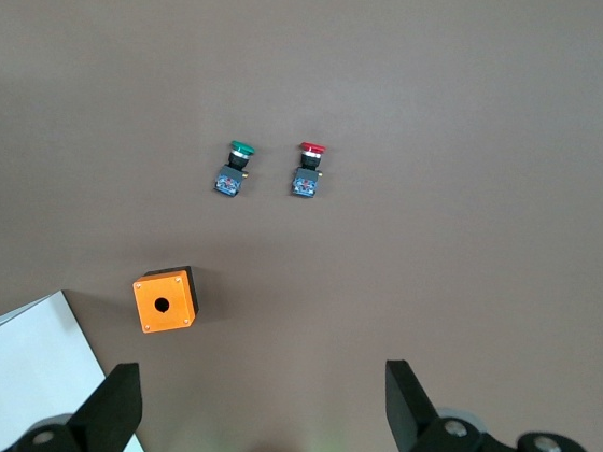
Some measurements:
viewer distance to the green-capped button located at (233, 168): 61.6 centimetres.
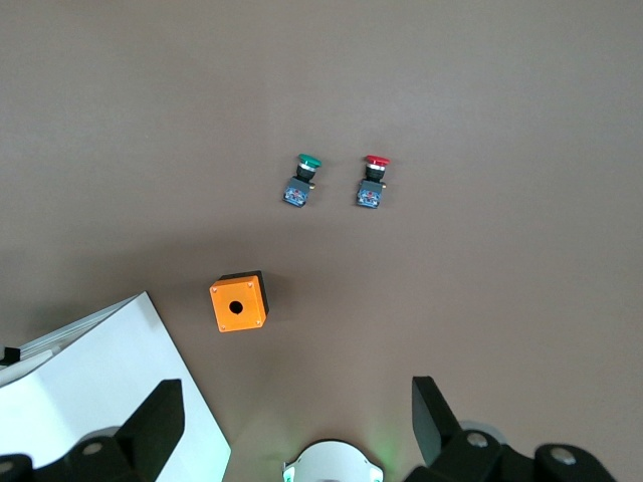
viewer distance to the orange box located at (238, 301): 61.8 centimetres.
